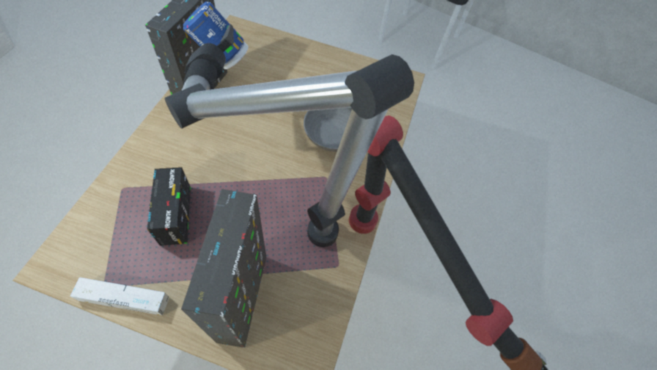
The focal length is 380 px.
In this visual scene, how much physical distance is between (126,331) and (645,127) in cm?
288.8

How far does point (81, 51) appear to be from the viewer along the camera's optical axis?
2.171 metres

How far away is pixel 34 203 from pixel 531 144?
8.102ft

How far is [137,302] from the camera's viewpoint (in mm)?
790

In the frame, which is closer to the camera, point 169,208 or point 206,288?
point 206,288

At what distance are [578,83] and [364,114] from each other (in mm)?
2518

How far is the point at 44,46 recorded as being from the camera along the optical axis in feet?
7.113

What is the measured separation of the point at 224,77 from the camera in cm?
119.2

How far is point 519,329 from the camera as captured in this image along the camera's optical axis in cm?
156.4

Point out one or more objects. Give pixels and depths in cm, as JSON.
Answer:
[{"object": "box", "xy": [120, 296], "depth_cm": 79.4}, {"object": "jar", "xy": [213, 31], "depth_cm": 83.6}]

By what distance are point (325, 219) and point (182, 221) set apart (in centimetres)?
33.5

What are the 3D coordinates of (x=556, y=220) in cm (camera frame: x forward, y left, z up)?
(185.2, -111.3, -17.3)

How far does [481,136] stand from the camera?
2093 millimetres

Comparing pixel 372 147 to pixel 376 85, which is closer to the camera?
pixel 376 85

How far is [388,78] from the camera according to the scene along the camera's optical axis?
0.439 m

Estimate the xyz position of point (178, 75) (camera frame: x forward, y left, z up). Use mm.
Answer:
(982, 387, 281)

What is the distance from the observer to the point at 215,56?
743 millimetres

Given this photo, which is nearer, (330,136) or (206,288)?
(206,288)
